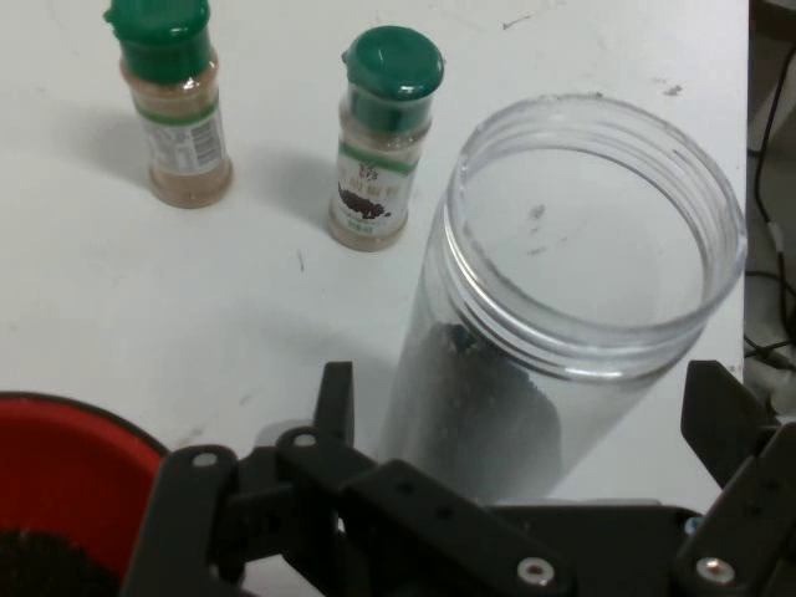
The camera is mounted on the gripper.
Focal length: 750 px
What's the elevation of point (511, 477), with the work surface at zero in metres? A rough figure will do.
0.09 metres
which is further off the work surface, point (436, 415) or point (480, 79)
point (436, 415)
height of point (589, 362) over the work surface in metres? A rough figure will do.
0.17 metres
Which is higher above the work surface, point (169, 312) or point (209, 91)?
point (209, 91)
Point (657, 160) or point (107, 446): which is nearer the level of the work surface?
point (107, 446)
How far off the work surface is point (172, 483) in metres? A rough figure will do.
0.17 metres
